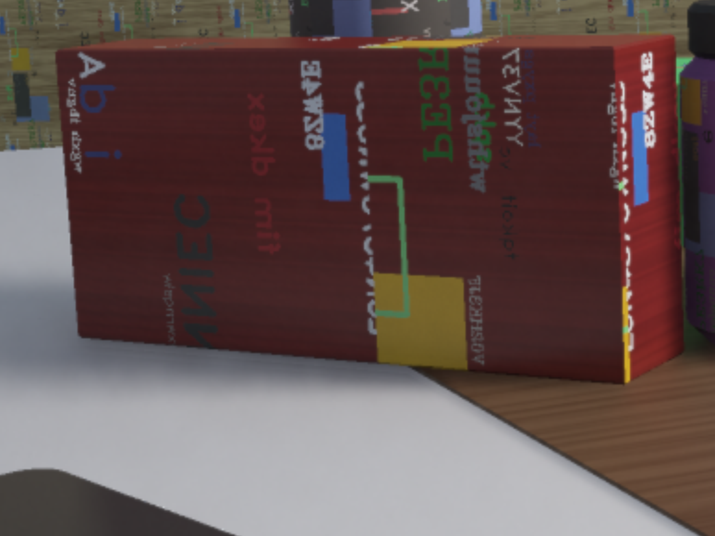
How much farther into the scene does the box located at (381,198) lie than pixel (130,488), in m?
about 0.093 metres
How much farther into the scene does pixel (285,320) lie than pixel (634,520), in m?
about 0.165 metres
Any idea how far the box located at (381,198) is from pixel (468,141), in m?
about 0.033 metres
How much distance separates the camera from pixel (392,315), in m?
about 0.576 metres
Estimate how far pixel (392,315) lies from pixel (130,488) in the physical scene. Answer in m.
about 0.123 metres
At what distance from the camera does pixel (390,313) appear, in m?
about 0.576 metres
